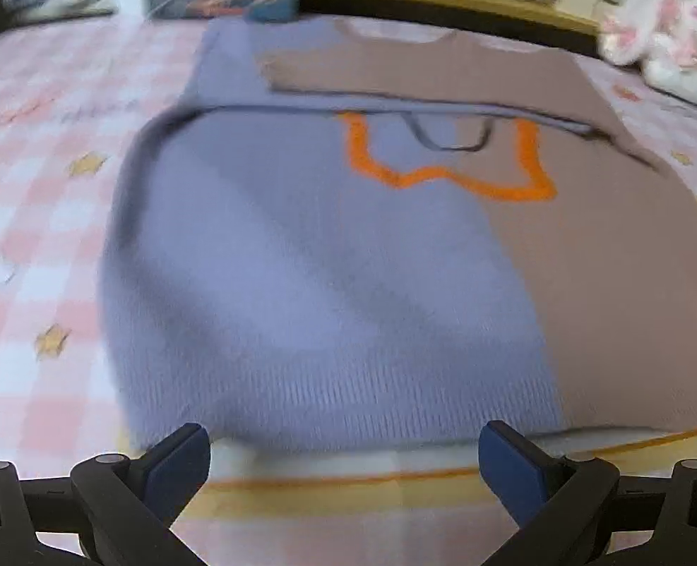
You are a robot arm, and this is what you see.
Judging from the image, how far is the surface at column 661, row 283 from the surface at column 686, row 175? 19.4 cm
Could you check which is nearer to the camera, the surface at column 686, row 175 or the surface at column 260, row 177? the surface at column 260, row 177
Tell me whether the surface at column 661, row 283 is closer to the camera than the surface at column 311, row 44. yes
